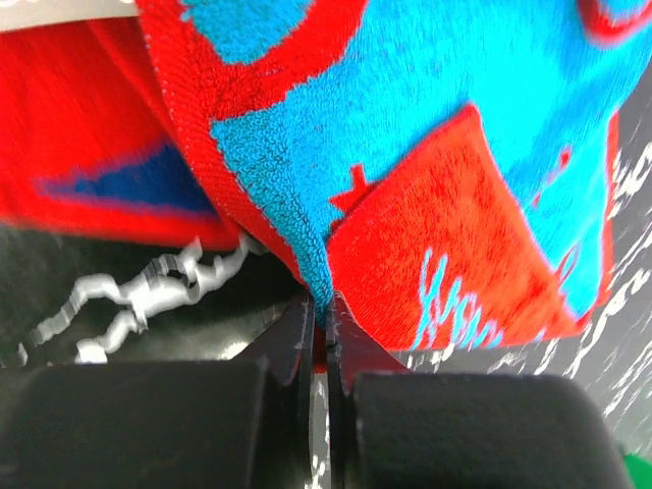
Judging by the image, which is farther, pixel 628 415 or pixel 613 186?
pixel 628 415

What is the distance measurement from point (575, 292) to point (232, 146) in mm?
246

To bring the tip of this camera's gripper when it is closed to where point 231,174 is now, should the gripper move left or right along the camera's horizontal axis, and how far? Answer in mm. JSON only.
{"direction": "left", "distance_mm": 25}

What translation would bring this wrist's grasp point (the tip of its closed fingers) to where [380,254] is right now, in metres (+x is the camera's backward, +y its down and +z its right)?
(-0.006, -0.017, 0.023)

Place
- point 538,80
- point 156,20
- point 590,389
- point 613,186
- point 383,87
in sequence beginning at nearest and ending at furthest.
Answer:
1. point 156,20
2. point 383,87
3. point 538,80
4. point 613,186
5. point 590,389

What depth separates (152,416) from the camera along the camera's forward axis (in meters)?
0.032

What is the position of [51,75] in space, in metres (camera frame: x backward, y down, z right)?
(-0.094, -0.041, -0.066)

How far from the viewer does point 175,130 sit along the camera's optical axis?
0.360 ft

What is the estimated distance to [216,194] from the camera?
116 mm

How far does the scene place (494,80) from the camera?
0.164 meters

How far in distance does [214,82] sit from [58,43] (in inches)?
1.42

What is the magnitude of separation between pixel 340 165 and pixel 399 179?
26mm

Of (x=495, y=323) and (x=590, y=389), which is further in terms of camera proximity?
(x=590, y=389)

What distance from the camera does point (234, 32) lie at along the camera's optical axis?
0.322ft

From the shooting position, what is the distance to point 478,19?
5.90 inches

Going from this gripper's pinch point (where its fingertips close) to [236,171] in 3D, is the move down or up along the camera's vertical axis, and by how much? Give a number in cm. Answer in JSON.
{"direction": "up", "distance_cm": 4.1}

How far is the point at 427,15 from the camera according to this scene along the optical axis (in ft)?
0.451

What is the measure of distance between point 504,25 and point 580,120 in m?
0.073

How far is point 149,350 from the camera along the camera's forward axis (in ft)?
0.420

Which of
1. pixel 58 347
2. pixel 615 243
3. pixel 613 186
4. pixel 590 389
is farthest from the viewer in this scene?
pixel 590 389

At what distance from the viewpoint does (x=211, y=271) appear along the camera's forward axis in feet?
0.428

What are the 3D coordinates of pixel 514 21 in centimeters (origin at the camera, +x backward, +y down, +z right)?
(-15.9, -9.1, 7.6)

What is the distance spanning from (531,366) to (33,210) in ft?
0.949

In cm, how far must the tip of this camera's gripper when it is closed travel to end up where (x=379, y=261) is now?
2.7

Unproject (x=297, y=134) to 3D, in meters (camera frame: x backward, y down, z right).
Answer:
(-0.124, -0.035, -0.009)

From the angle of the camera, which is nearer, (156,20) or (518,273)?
(156,20)

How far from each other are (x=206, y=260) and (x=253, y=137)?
44mm
